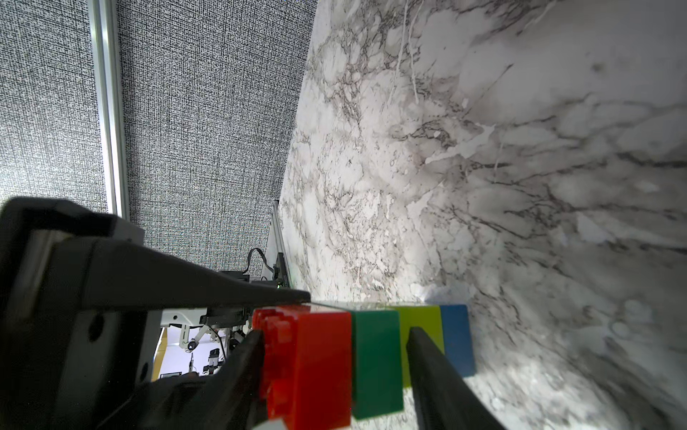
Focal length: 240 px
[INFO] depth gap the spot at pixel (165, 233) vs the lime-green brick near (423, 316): 0.600 m
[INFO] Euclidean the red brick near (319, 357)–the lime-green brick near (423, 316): 0.060 m
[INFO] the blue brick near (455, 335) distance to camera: 0.121 m
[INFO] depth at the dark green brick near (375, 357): 0.085 m
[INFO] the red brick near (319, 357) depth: 0.078 m
